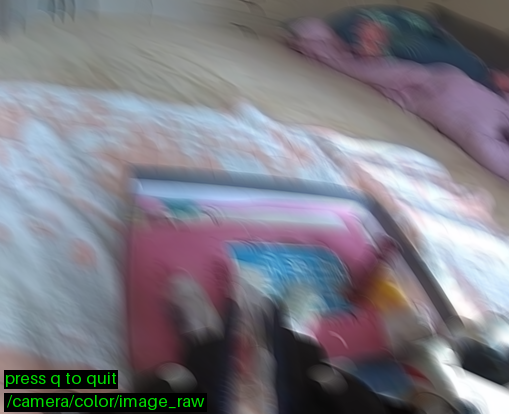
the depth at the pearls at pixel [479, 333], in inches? approx. 6.5 inches
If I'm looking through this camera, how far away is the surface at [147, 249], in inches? approx. 11.8 inches
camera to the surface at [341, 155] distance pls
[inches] approx. 21.4 inches
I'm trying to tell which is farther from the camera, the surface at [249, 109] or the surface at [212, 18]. the surface at [212, 18]
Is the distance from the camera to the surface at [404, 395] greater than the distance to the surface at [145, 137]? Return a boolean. false
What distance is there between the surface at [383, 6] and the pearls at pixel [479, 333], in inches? approx. 123.3 inches
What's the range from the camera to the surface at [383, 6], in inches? approx. 98.4 inches
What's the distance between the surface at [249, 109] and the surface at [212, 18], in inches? approx. 86.9 inches
